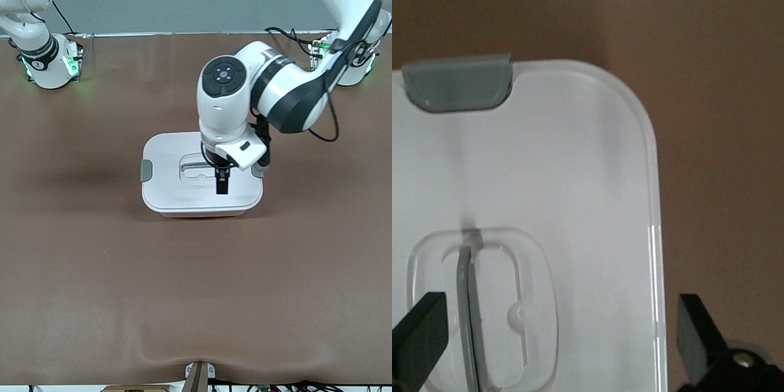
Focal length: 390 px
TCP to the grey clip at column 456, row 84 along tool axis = 76 mm
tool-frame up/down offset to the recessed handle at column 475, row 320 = Down 45 mm
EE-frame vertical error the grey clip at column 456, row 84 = Up 105 mm
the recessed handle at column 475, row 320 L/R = Left
